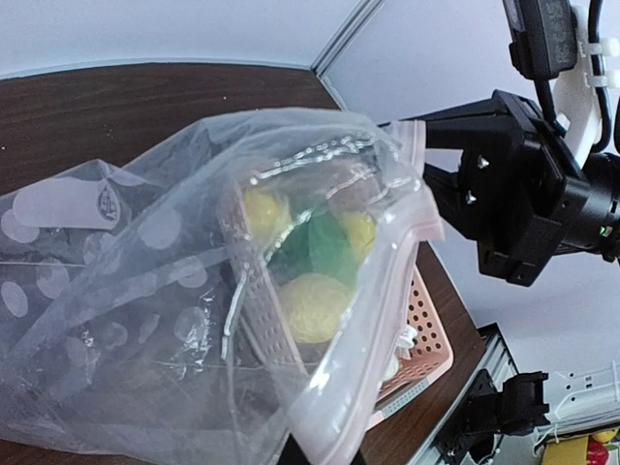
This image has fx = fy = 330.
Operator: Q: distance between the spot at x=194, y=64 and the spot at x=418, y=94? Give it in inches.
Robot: 16.8 inches.
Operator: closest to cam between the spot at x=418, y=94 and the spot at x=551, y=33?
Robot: The spot at x=551, y=33.
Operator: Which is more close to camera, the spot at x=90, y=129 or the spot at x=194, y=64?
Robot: The spot at x=90, y=129.
